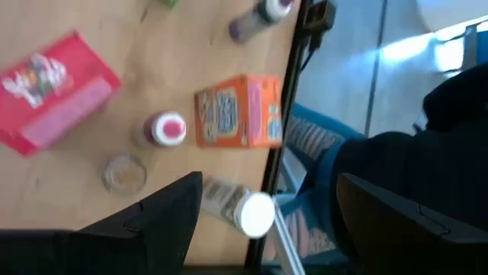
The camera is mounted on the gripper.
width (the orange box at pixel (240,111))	7.1 centimetres.
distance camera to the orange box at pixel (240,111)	24.0 centimetres.
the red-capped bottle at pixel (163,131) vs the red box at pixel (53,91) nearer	The red box.
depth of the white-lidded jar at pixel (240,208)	24.9 centimetres.
